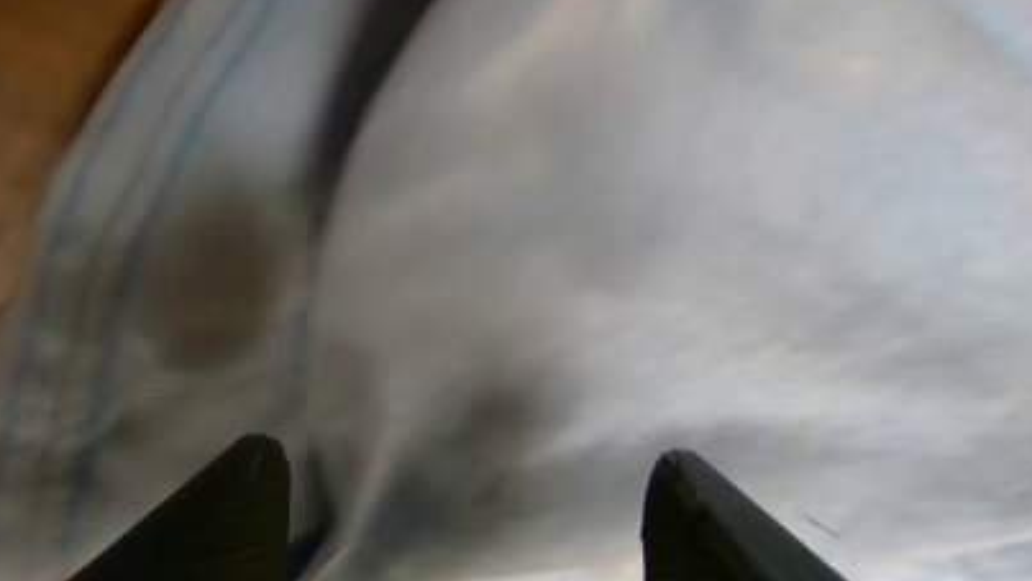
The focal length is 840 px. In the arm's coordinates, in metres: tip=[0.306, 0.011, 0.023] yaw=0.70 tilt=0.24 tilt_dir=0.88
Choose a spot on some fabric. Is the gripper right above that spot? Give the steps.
Fabric: pixel (667, 149)
Where the gripper would land: (416, 321)
Gap right in the picture ≈ 0.038 m
Gap up in the picture ≈ 0.025 m
Picture right, in the arm's axes = (cos(yaw), sin(yaw)) = (cos(0.70), sin(0.70)) = (0.765, 0.644)
Picture up, in the arm's axes = (-sin(yaw), cos(yaw)) = (-0.644, 0.765)
Move = gap right × picture right + gap up × picture up = 0.038 × (0.765, 0.644) + 0.025 × (-0.644, 0.765) = (0.013, 0.044) m
Goal = tip + move = (0.306, 0.011) + (0.013, 0.044) = (0.319, 0.055) m
Length of the move = √(0.013² + 0.044²) = 0.046 m
Lined up (within 0.02 m)? 0.046 ≥ 0.02, so no
